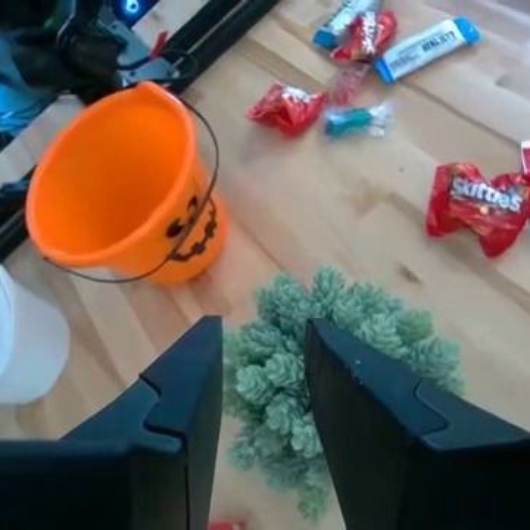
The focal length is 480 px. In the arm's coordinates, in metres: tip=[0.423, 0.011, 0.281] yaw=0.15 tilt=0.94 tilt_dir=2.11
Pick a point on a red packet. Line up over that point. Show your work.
Red packet: pixel (289, 108)
Spot straight below the gripper: (432, 457)
Gap right in the picture ≈ -0.072 m
Gap up in the picture ≈ 0.326 m
Picture right, in the arm's axes = (cos(yaw), sin(yaw)) = (cos(0.15), sin(0.15)) = (0.989, 0.149)
Picture up, in the arm's axes = (-sin(yaw), cos(yaw)) = (-0.149, 0.989)
Move = gap right × picture right + gap up × picture up = -0.072 × (0.989, 0.149) + 0.326 × (-0.149, 0.989) = (-0.120, 0.312) m
Goal = tip + move = (0.423, 0.011) + (-0.120, 0.312) = (0.303, 0.323) m
Distance to move = √((-0.120)² + 0.312²) = 0.334 m
Lined up before the move (within 0.02 m)? 0.334 ≥ 0.02, so no
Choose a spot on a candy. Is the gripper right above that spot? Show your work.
Candy: pixel (479, 205)
Spot straight below the gripper: (432, 457)
Gap right in the picture ≈ 0.068 m
Gap up in the picture ≈ 0.173 m
Picture right, in the arm's axes = (cos(yaw), sin(yaw)) = (cos(0.15), sin(0.15)) = (0.989, 0.149)
Picture up, in the arm's axes = (-sin(yaw), cos(yaw)) = (-0.149, 0.989)
Move = gap right × picture right + gap up × picture up = 0.068 × (0.989, 0.149) + 0.173 × (-0.149, 0.989) = (0.041, 0.181) m
Goal = tip + move = (0.423, 0.011) + (0.041, 0.181) = (0.464, 0.192) m
Distance to move = √(0.041² + 0.181²) = 0.186 m
Lined up (within 0.02 m)? 0.186 ≥ 0.02, so no
